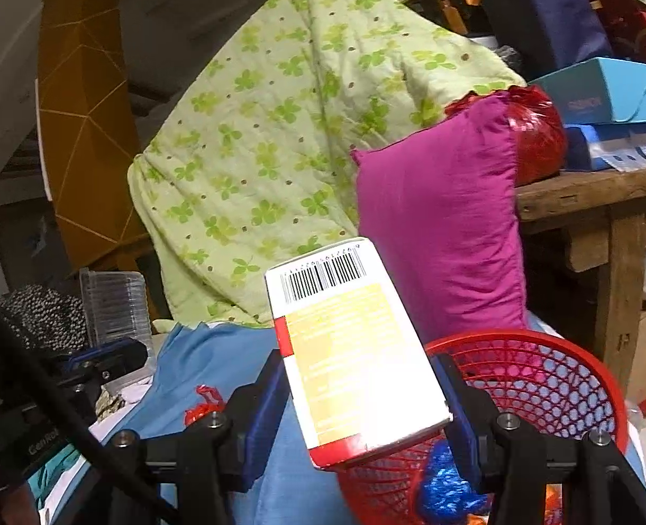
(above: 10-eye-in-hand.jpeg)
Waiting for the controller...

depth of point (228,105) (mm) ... 1157
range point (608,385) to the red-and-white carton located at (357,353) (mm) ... 235
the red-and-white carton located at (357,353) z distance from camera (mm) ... 100
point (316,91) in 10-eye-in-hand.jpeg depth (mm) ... 1091
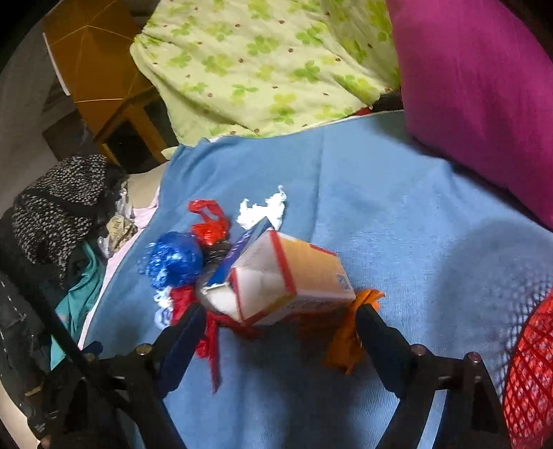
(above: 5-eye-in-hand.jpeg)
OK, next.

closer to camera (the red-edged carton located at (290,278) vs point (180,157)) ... red-edged carton located at (290,278)
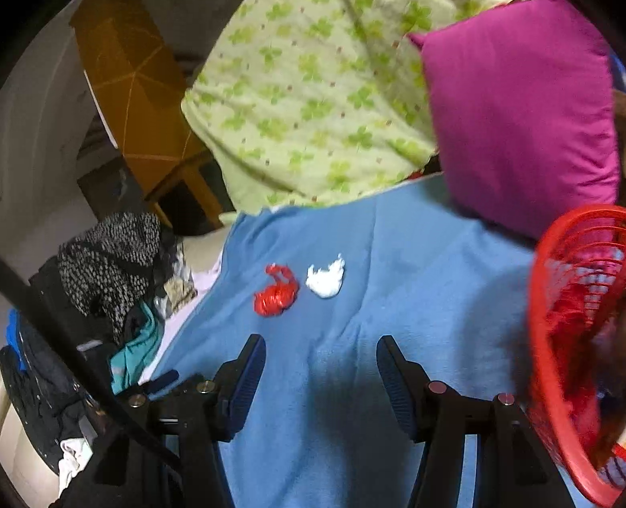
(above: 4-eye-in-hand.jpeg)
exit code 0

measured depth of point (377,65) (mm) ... 662
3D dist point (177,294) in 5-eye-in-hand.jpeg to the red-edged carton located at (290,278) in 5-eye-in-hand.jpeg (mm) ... 187
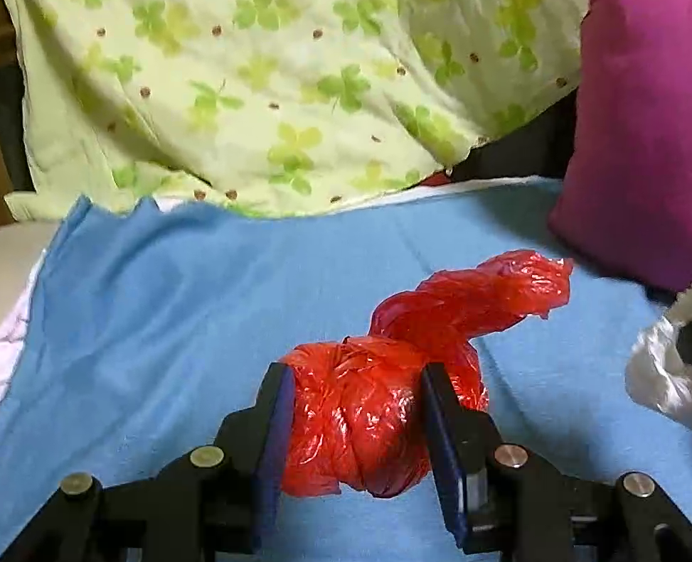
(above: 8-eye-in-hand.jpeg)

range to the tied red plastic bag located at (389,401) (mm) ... 120
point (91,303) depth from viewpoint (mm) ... 449
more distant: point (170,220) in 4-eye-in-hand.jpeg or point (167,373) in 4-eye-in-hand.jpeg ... point (170,220) in 4-eye-in-hand.jpeg
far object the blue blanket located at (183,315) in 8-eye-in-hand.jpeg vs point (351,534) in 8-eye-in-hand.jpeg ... blue blanket located at (183,315) in 8-eye-in-hand.jpeg
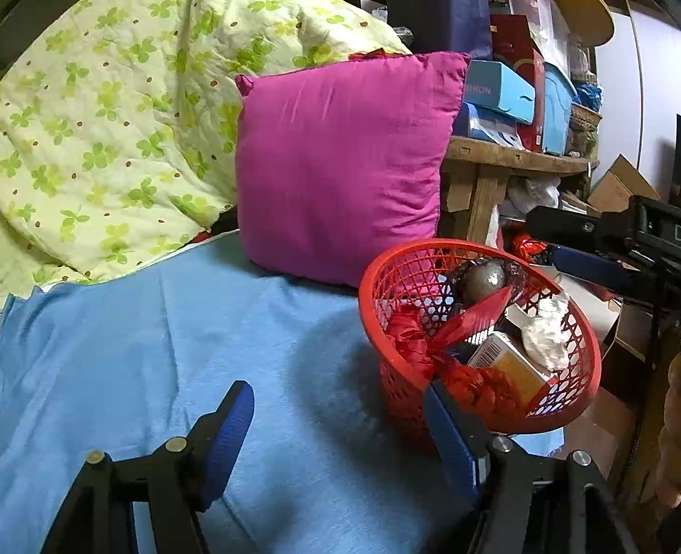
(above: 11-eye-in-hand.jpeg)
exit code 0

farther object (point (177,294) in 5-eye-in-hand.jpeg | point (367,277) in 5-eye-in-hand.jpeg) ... point (177,294) in 5-eye-in-hand.jpeg
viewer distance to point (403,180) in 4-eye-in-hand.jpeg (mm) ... 780
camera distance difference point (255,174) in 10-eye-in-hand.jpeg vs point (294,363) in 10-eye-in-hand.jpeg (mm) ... 1078
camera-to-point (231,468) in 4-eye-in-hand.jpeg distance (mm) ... 212
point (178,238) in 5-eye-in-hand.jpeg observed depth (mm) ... 232
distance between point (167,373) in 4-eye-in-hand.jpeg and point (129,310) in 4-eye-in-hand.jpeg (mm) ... 467
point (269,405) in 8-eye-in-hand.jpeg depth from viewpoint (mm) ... 103
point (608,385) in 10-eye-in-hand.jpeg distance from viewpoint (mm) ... 169
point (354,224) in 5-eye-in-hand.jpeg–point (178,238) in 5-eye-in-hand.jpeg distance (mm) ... 203
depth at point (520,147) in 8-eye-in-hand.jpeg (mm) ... 767
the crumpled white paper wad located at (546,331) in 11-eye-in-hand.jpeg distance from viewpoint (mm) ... 216
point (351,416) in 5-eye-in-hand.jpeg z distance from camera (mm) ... 108
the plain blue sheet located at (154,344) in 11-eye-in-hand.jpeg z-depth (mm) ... 381
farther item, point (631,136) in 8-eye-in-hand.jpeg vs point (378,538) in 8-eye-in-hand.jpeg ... point (631,136) in 8-eye-in-hand.jpeg
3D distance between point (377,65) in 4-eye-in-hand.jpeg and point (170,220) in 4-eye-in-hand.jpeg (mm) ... 1221
